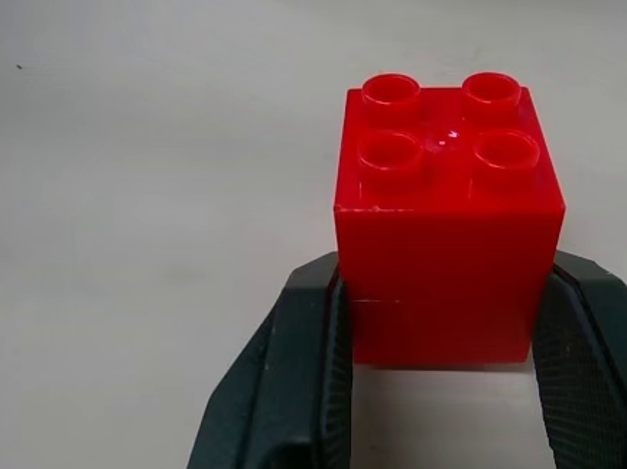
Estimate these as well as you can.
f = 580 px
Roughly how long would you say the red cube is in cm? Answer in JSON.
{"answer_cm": 4.5}
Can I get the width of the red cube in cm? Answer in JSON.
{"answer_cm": 2.9}
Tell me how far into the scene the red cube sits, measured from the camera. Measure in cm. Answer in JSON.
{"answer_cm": 7.3}
